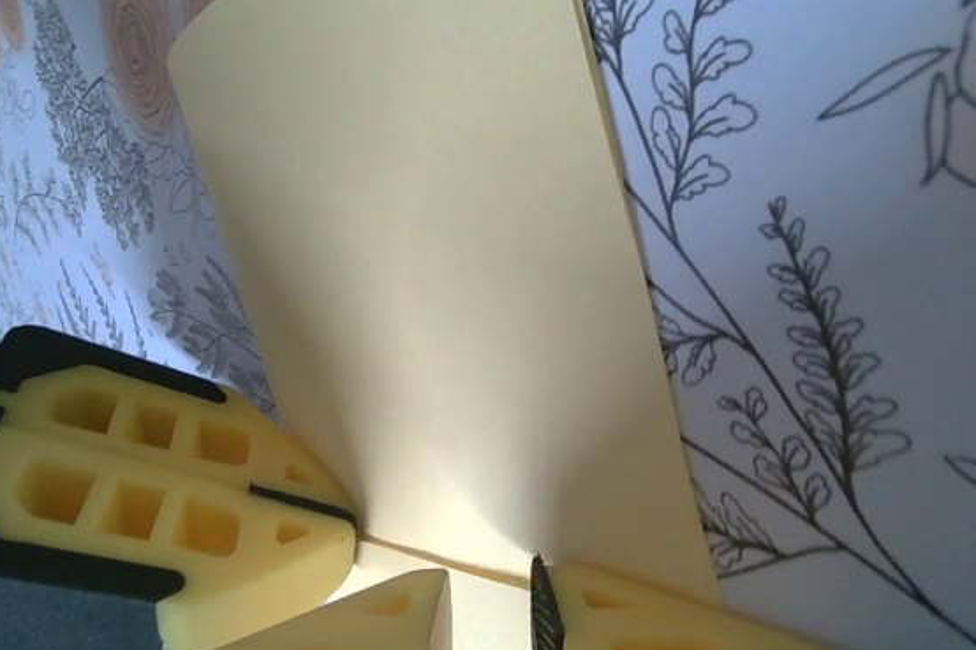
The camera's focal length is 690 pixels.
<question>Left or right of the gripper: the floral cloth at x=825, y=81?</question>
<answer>right</answer>
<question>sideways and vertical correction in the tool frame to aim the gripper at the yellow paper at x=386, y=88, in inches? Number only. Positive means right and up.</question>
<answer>[-0.6, 2.5]</answer>
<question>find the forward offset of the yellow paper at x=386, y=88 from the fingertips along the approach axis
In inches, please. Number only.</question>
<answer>1.2</answer>
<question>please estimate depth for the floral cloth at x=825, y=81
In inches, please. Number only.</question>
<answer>2.2</answer>
